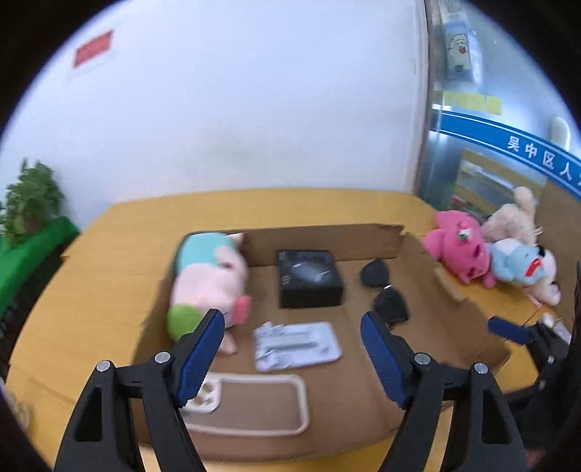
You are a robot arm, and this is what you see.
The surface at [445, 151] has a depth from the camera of 0.735 metres.
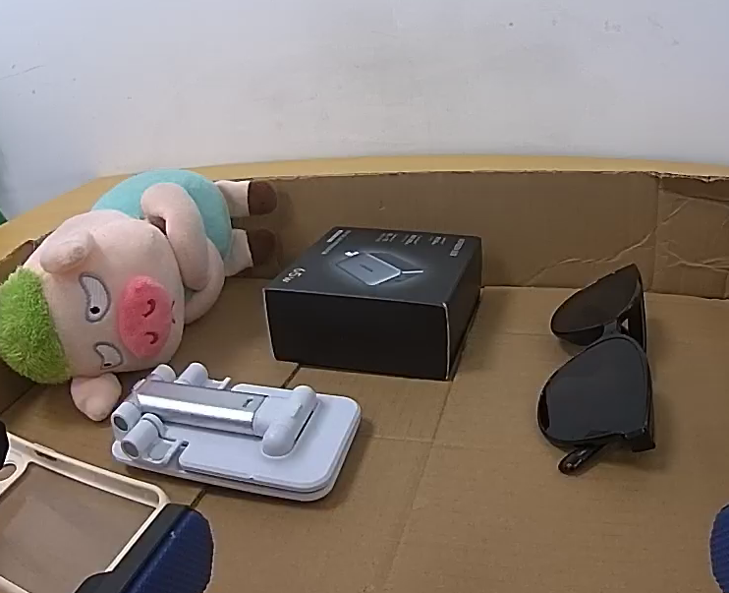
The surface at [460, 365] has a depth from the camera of 0.310 metres.
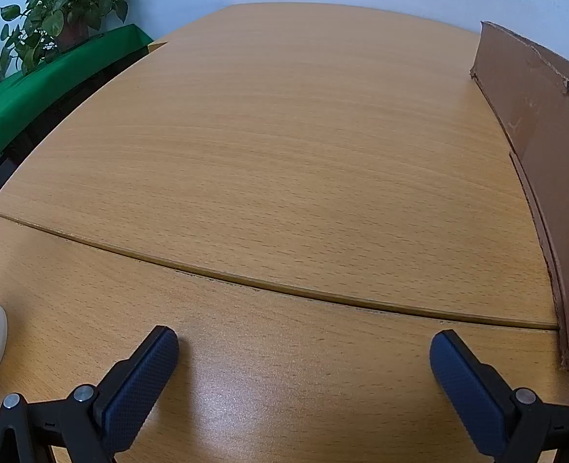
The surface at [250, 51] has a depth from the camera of 0.322 metres.
